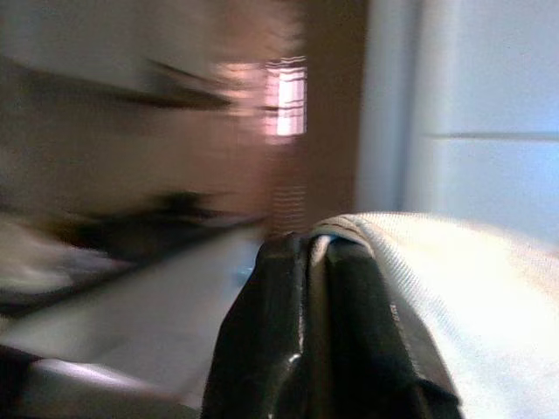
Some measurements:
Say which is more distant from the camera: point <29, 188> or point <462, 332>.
point <29, 188>
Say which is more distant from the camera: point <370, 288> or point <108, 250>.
point <108, 250>
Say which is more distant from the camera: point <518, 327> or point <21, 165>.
point <21, 165>
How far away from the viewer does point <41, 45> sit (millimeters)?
roughly 838 mm
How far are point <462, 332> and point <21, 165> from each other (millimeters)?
roughly 1061 mm
